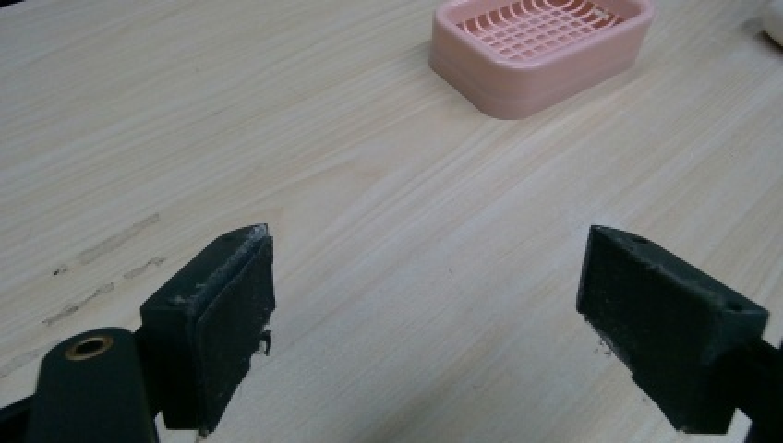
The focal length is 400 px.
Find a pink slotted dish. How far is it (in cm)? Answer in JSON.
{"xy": [519, 48], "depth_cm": 25.5}
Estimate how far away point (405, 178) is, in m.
0.21
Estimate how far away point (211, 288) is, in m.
0.07
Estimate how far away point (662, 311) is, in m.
0.07
